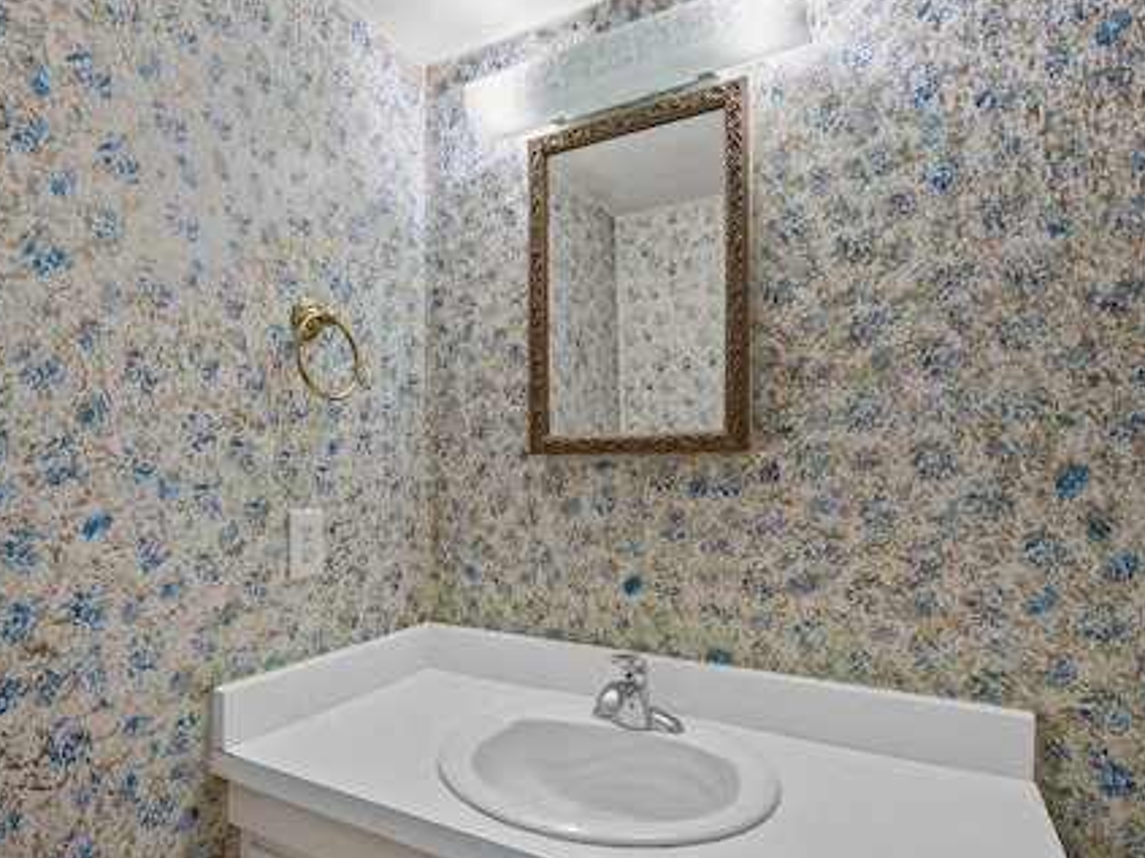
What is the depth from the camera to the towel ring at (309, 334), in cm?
135.9
